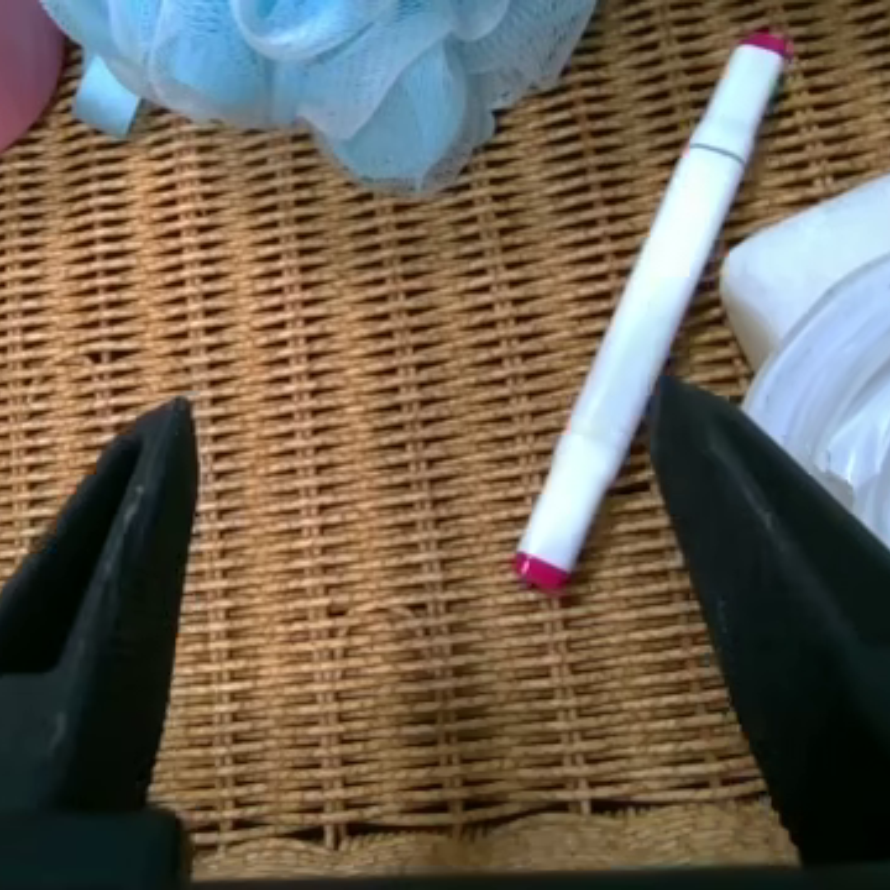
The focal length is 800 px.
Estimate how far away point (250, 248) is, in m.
0.229
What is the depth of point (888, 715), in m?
0.069
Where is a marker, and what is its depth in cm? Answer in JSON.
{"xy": [597, 441], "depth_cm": 19.5}
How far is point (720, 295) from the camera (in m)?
0.205
